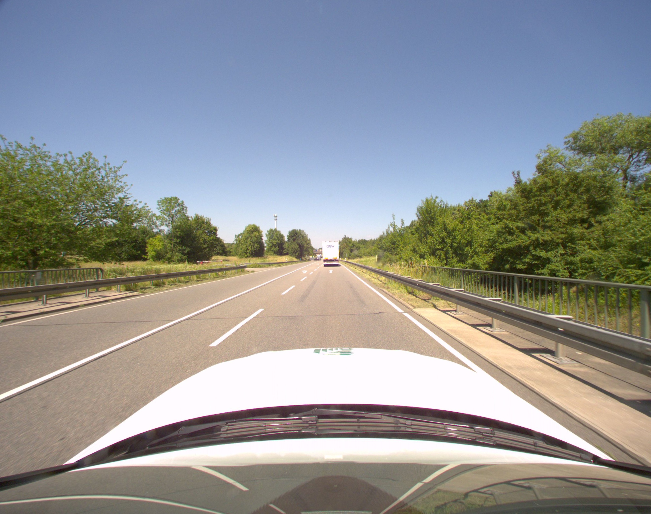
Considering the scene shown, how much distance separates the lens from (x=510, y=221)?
16.7 m

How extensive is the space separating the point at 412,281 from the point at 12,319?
11069mm

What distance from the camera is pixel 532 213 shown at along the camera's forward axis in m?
16.3

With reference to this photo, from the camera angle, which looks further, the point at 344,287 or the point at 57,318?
the point at 344,287

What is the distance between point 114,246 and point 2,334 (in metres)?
15.1

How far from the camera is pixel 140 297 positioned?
979cm

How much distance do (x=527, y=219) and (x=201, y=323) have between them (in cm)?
1973

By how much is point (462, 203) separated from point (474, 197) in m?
10.9

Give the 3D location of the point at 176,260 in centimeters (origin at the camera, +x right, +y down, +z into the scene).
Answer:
(-2496, 81, 3970)

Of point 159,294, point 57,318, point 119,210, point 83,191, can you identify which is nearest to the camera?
point 57,318

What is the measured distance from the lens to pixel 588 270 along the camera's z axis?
1260cm

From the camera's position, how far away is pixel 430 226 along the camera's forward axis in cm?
1706

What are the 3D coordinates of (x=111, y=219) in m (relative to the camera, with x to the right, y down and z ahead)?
(-13.93, -2.27, 15.51)

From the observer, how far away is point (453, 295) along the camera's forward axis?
5614 mm

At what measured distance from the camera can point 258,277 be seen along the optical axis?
19.6 meters

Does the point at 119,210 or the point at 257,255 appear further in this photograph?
the point at 257,255

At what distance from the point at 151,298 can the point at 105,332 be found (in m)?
5.14

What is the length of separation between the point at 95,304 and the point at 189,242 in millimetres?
36843

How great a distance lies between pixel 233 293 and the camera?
10.5 meters

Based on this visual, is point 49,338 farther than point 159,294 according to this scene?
No

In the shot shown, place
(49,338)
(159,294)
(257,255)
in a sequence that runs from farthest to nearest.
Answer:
(257,255) → (159,294) → (49,338)

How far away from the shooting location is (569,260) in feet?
46.7

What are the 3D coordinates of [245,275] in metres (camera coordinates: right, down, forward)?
(-7.75, 1.77, 22.36)
